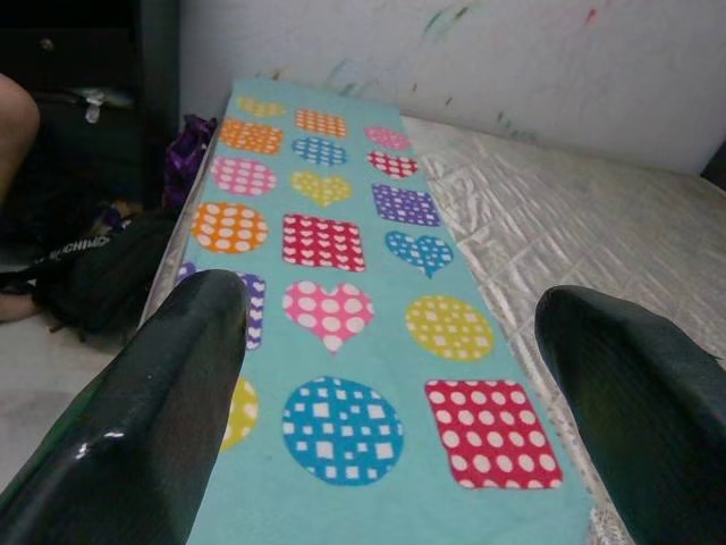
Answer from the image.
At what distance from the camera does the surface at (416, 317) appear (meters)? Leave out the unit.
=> 0.678
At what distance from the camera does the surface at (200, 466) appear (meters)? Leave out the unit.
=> 0.075
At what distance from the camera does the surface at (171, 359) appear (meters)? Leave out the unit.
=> 0.066
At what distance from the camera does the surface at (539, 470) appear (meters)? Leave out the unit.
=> 0.512
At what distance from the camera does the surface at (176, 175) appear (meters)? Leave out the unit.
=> 1.151
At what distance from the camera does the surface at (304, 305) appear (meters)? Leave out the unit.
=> 0.640
